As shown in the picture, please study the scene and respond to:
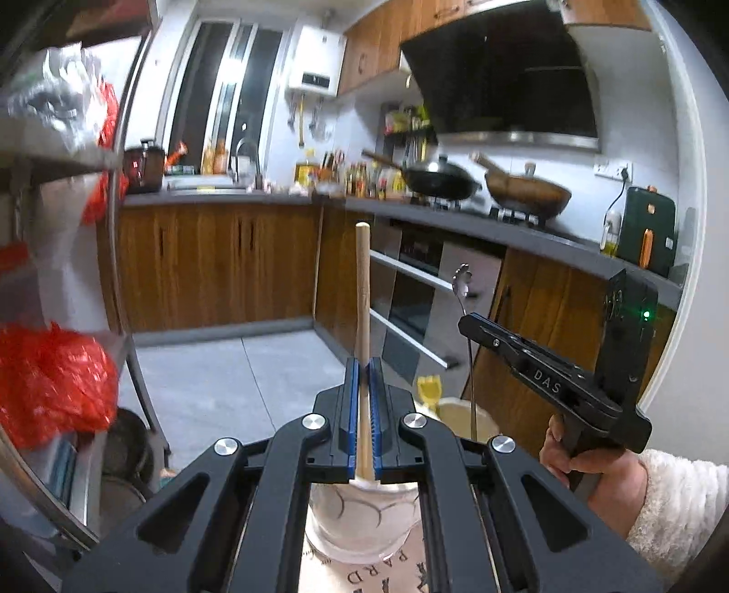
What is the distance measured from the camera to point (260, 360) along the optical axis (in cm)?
132.3

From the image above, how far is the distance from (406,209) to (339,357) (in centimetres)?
85.8

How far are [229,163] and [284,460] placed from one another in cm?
200.5

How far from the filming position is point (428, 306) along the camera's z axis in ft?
2.768

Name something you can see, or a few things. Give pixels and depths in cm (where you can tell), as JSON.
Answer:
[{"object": "printed cloth", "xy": [387, 570]}, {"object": "white patterned cup", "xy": [360, 520], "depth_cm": 13.2}, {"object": "grey tiled floor", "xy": [228, 379], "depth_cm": 113.7}, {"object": "dark hood", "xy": [501, 78], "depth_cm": 77.5}]

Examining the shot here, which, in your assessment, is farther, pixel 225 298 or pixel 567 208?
pixel 225 298

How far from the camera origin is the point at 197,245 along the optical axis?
3.854 ft

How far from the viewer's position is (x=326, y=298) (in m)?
1.483

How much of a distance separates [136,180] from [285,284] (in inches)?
39.63

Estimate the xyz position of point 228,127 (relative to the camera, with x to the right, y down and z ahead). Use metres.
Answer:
(-0.935, -1.215, 1.558)

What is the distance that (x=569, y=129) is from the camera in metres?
0.705

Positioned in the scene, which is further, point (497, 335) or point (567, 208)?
point (567, 208)

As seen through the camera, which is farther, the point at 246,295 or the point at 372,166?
the point at 372,166

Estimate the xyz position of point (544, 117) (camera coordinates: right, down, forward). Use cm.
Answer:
(73.4, -72.6, 76.0)

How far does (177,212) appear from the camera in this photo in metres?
1.066

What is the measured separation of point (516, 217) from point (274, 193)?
3.548 feet

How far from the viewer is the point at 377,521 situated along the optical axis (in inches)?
5.19

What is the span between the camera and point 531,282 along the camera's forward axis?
1.779ft
